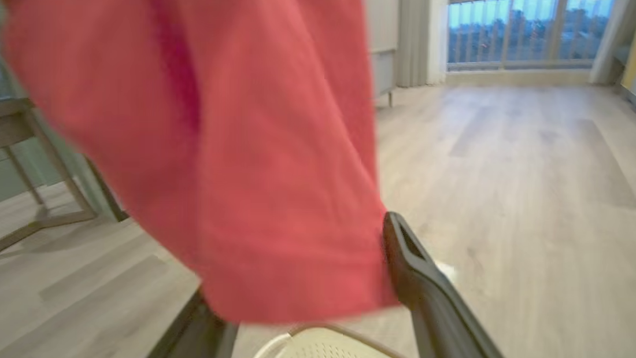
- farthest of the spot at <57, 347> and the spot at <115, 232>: The spot at <115, 232>.
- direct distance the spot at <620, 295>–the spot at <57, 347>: 1.46 m.
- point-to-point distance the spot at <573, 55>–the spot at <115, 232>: 4.39 m.
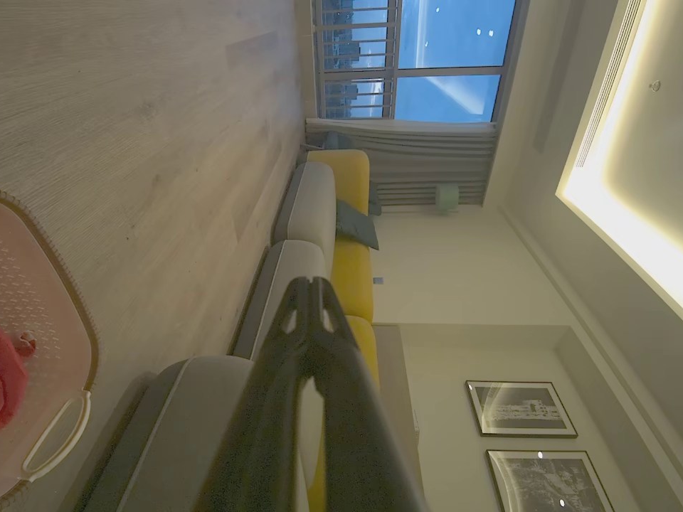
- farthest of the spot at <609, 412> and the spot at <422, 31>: The spot at <422, 31>.
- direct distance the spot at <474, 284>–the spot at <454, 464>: 1.52 m.
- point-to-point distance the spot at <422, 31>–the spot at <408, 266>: 2.45 m.
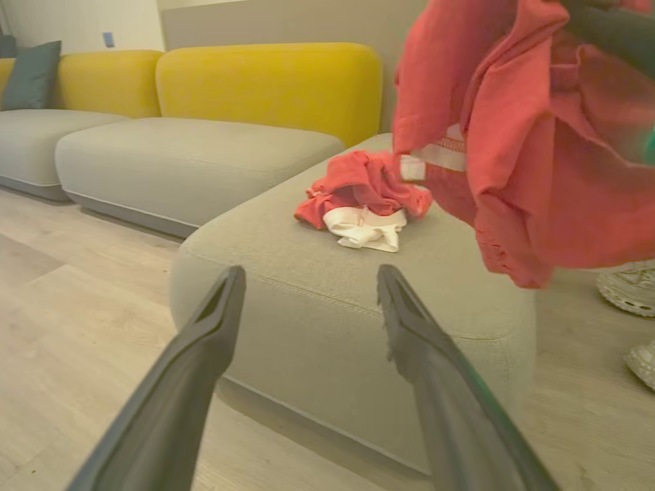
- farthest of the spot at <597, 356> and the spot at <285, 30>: The spot at <285, 30>.
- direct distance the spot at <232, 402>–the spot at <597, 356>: 0.88 m.
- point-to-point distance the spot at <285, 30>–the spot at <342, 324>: 1.67 m.
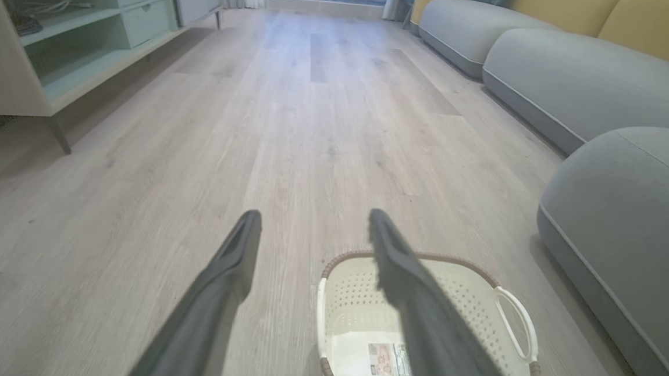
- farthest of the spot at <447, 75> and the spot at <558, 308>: The spot at <447, 75>.
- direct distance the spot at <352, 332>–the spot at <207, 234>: 0.42 m.
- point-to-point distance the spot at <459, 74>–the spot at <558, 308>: 1.75 m.
